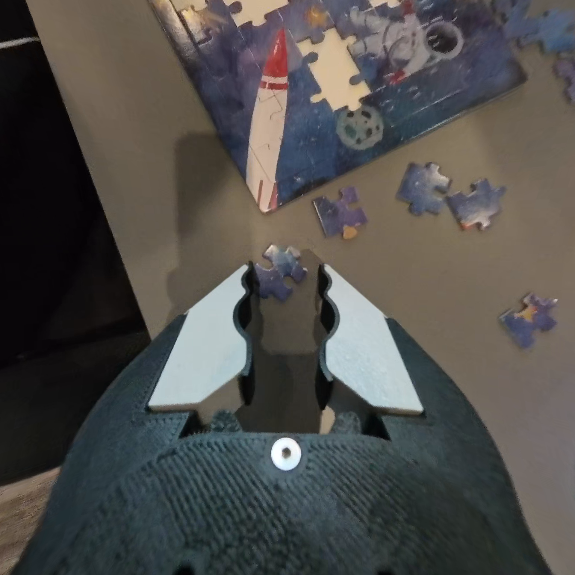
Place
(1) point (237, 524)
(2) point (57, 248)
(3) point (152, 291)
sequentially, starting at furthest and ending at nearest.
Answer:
(2) point (57, 248) > (3) point (152, 291) > (1) point (237, 524)

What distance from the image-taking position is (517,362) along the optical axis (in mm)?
164

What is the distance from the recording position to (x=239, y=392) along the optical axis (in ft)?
0.23

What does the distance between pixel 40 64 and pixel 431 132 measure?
0.903ft

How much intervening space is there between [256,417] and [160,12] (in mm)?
279

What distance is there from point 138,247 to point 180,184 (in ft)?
0.16

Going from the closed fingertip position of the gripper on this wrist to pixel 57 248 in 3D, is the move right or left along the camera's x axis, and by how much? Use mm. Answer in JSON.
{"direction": "left", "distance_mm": 186}

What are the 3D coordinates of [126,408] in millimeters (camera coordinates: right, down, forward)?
(-41, 31, 62)

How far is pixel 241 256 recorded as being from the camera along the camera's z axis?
16.0 centimetres

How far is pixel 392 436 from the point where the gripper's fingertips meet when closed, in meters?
0.11

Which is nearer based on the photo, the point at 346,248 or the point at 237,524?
the point at 237,524

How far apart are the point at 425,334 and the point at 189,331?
0.491ft

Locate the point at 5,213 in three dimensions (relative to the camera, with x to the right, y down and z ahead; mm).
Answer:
(-188, -49, 161)

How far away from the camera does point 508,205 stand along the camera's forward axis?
16.9 cm

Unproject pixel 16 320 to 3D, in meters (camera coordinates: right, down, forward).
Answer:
(-0.219, 0.027, 0.195)

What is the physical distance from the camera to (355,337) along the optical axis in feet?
0.27

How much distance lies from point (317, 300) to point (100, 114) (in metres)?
0.19

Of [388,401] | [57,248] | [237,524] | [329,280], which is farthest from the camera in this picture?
[57,248]

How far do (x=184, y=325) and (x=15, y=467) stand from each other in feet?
0.86

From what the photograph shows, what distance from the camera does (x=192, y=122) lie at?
0.16 meters

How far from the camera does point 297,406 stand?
0.514 ft

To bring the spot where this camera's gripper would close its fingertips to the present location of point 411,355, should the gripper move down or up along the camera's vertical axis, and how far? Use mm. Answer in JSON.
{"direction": "down", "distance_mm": 36}

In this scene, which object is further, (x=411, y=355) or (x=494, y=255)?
(x=494, y=255)

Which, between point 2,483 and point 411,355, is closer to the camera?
point 411,355

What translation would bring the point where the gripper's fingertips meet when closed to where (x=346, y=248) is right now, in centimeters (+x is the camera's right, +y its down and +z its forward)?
(4.0, -1.2, 1.0)

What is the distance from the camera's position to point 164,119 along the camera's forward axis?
6.34 inches

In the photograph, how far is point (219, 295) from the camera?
103 millimetres
